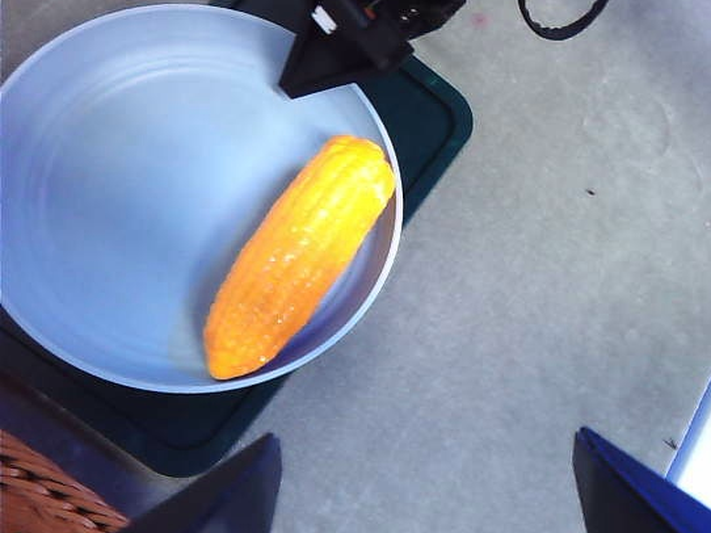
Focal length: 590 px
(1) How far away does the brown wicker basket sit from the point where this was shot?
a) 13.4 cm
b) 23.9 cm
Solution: b
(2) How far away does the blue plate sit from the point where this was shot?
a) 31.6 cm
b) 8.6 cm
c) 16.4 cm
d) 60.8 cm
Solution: a
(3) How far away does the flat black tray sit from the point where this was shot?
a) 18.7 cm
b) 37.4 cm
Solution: b
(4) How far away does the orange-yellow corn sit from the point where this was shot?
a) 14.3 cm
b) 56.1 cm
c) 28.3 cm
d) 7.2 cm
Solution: c
